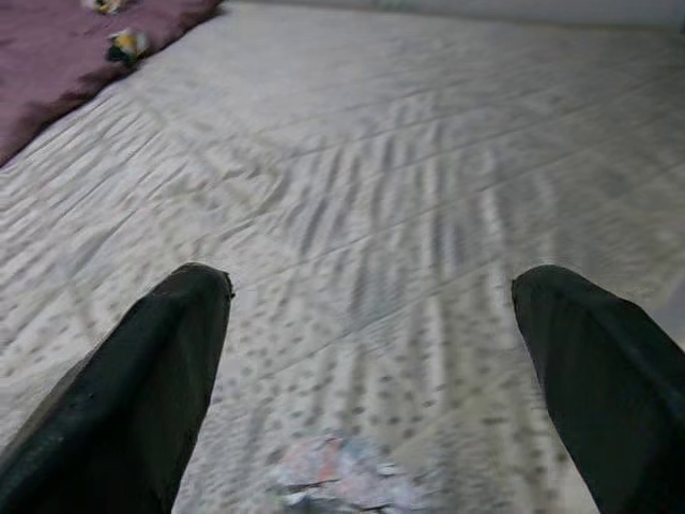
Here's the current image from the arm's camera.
- measured depth of the scrap seen at (x=340, y=478): 0.263 meters
- the scrap seen at (x=340, y=478)–the surface at (x=514, y=413) distance: 0.143 meters
- the surface at (x=529, y=222) vs the surface at (x=360, y=278) farther: The surface at (x=529, y=222)
- depth of the surface at (x=514, y=413): 0.322 meters
- point-to-point distance the surface at (x=31, y=229)–the surface at (x=405, y=493): 0.471 meters
- the surface at (x=405, y=493) depth (from camera): 0.259 meters
- distant one of the surface at (x=627, y=386), the surface at (x=303, y=175): The surface at (x=303, y=175)
- line length the surface at (x=360, y=278) to the surface at (x=627, y=386): 0.360 meters
